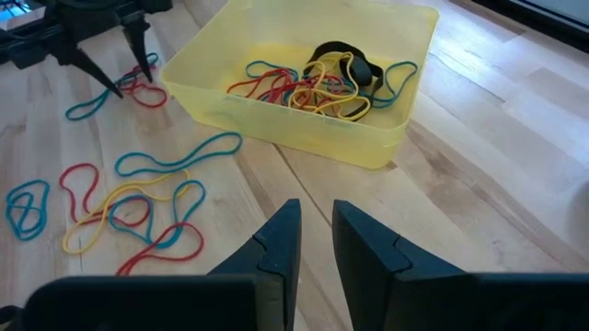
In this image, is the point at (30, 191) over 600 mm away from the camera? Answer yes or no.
No
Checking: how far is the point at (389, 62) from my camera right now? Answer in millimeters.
371 mm
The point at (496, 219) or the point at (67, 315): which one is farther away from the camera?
The point at (496, 219)
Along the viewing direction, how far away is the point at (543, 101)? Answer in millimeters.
307 mm
